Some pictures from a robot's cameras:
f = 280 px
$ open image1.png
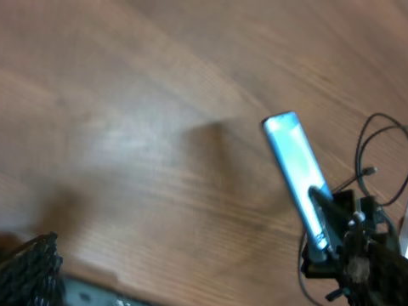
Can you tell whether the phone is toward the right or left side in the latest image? right
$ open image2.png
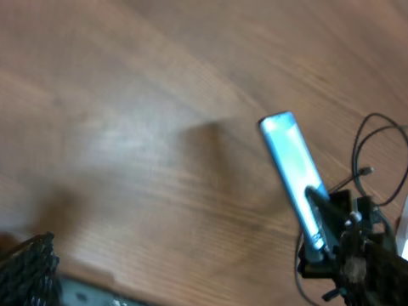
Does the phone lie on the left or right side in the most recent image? right
